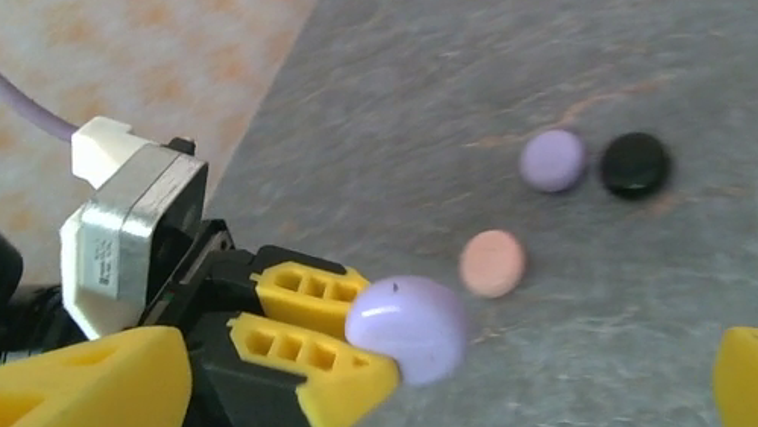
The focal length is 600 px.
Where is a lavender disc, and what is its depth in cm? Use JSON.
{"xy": [553, 160], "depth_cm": 44.3}
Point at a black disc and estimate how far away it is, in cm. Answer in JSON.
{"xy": [634, 164], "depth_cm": 40.3}
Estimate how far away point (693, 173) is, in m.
0.397
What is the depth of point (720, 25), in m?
0.443
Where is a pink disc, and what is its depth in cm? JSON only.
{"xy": [492, 262], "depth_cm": 42.7}
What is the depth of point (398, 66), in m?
0.644
